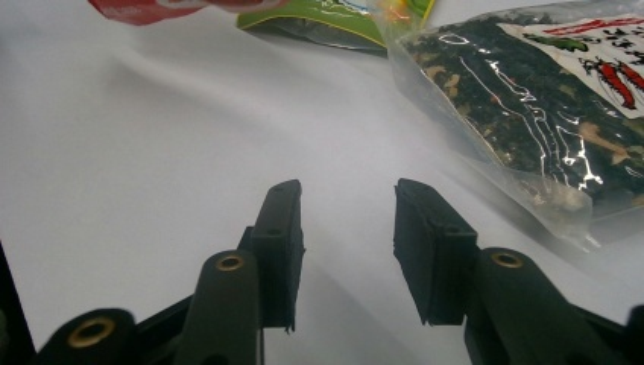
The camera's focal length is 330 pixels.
Which is farther out, the point at column 542, row 169 or the point at column 40, row 142?
Answer:
The point at column 40, row 142.
the depth at the point at column 283, row 318 (centimeters)?
Answer:
Approx. 7.4 centimeters.
Measure the point at column 542, row 169 to the point at column 40, row 142, straight line. [centimeters]
Answer:
Approx. 26.3 centimeters.
Estimate depth: the point at column 603, row 70. [centimeters]
Answer:
Approx. 17.3 centimeters.
How far back from the lens is the point at column 140, row 81 (centimeters)?
Answer:
Approx. 22.5 centimeters.
